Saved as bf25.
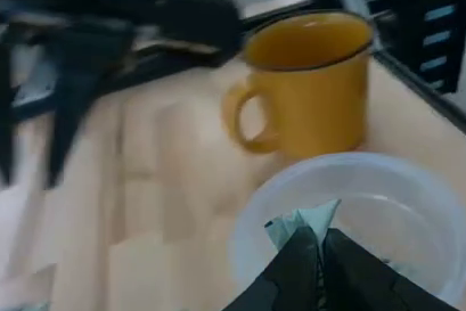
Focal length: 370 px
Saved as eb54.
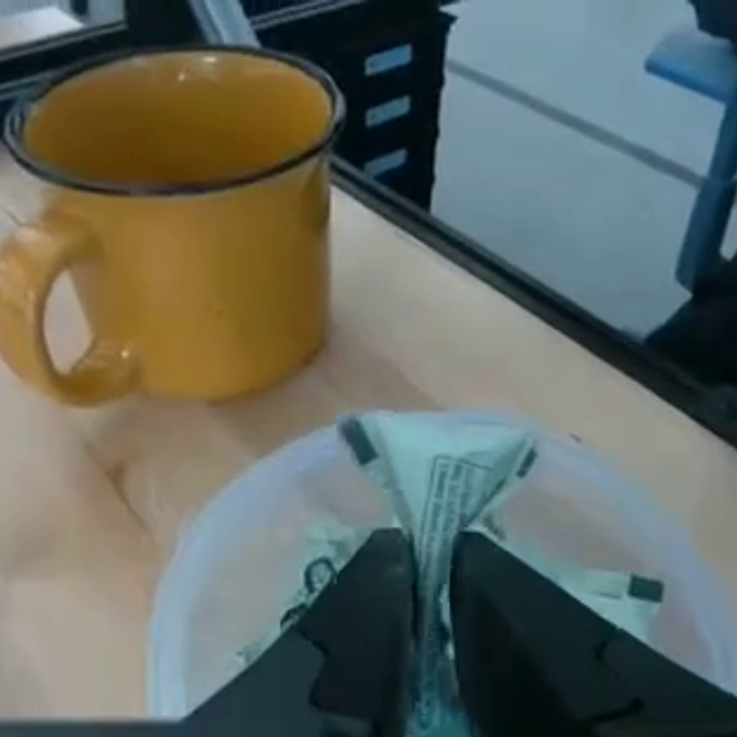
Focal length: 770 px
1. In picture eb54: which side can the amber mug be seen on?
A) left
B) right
A)
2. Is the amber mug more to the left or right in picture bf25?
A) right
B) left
A)
